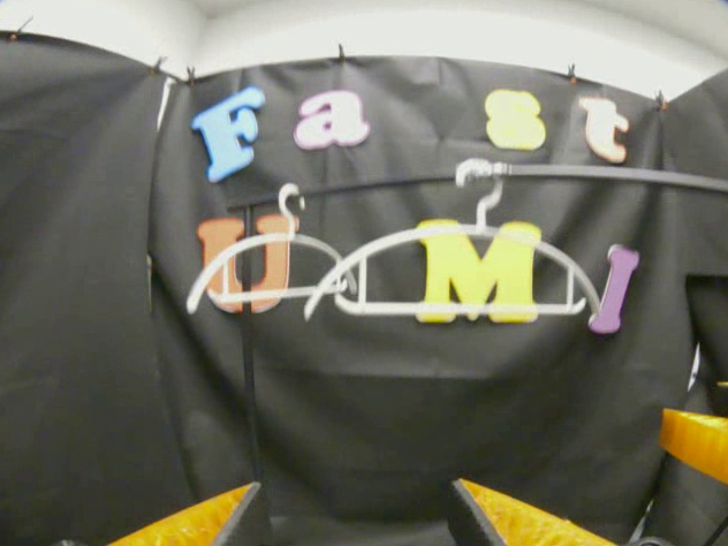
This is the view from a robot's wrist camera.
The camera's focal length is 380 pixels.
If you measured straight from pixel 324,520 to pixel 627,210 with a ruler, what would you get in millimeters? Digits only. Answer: 1257
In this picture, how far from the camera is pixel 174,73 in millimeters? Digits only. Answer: 959
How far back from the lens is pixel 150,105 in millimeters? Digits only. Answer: 952
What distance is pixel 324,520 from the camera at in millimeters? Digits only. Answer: 793
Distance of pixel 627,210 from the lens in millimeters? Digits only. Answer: 774
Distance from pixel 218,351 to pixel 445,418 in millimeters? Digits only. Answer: 588
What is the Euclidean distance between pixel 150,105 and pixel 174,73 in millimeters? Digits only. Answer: 156
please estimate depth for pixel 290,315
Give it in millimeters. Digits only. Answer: 842
